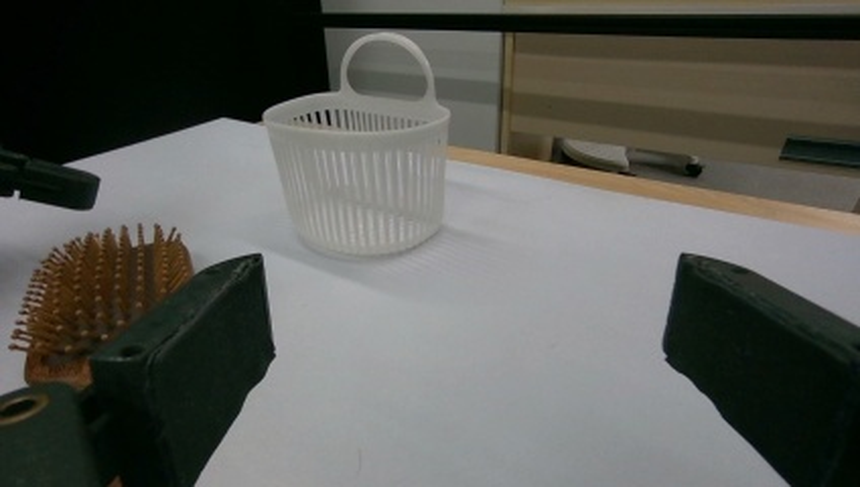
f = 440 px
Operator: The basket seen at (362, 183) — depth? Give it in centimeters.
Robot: About 28.9 cm
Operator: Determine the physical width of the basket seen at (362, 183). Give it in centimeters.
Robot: About 12.7 cm
